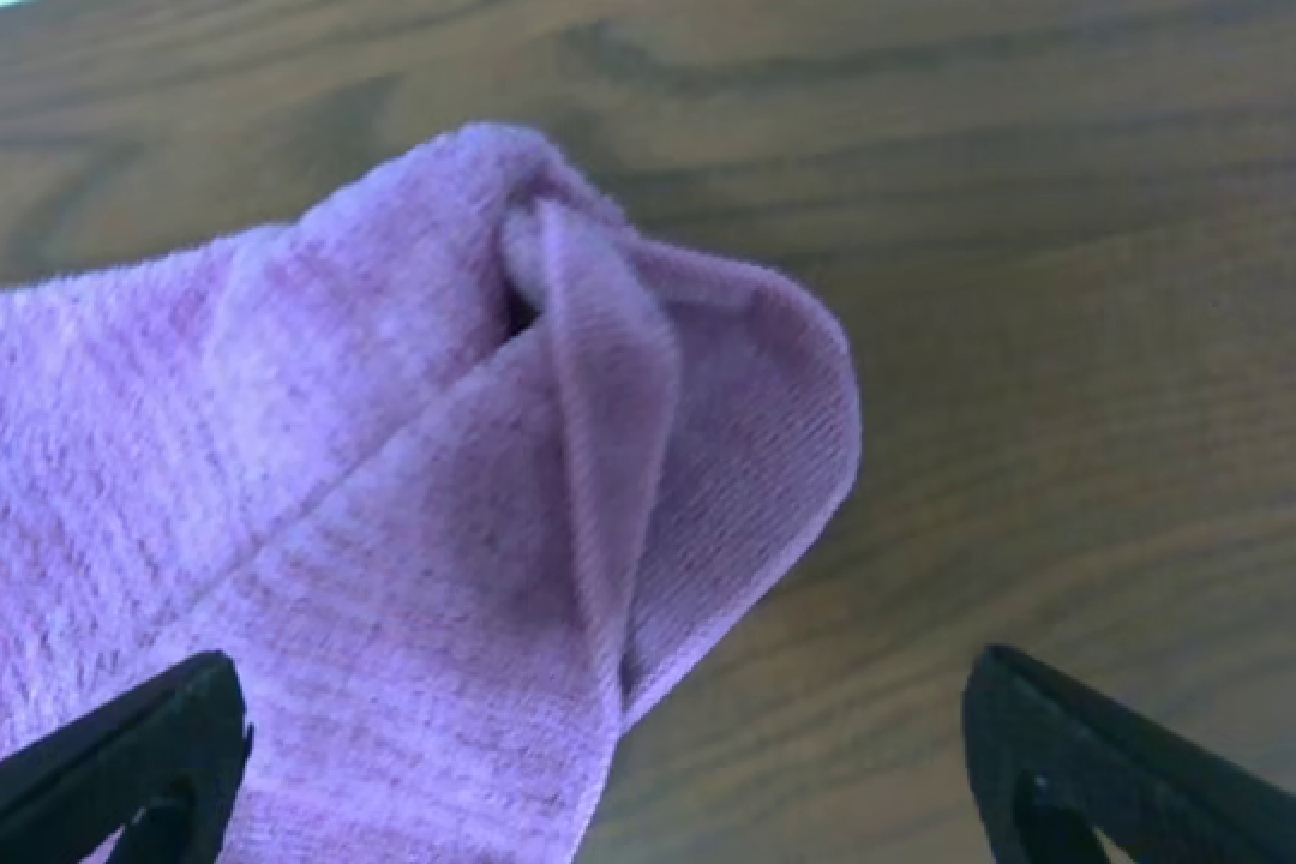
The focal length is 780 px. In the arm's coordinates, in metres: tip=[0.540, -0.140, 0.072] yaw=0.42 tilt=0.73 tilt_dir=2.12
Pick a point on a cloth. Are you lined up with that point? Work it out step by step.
Cloth: pixel (414, 447)
Where the gripper would land if lowered vertically: (622, 697)
Gap right in the image ≈ -0.037 m
Gap up in the image ≈ 0.044 m
Image right, in the arm's axes = (cos(yaw), sin(yaw)) = (cos(0.42), sin(0.42)) = (0.913, 0.408)
Image up, in the arm's axes = (-sin(yaw), cos(yaw)) = (-0.408, 0.913)
Move = gap right * image right + gap up * image up = -0.037 * (0.913, 0.408) + 0.044 * (-0.408, 0.913) = (-0.052, 0.025) m
Goal = tip + move = (0.540, -0.140) + (-0.052, 0.025) = (0.488, -0.115) m
Distance to move = sqrt((-0.052)^2 + 0.025^2) = 0.058 m
Lined up (within 0.02 m)? 0.058 >= 0.02, so no
